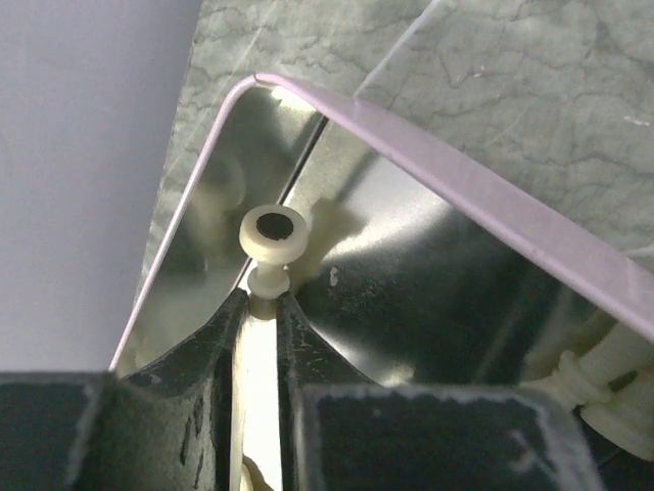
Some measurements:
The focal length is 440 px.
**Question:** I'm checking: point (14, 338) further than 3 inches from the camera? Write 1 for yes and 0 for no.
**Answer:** 1

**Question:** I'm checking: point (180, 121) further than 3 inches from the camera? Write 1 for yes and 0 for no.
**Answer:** 1

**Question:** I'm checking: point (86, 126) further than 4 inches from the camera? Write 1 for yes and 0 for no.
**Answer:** 1

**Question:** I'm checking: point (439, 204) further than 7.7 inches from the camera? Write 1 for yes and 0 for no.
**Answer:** 0

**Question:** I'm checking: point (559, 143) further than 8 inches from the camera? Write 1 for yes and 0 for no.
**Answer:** 0

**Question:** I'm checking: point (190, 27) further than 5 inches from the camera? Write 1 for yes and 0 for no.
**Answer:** 1

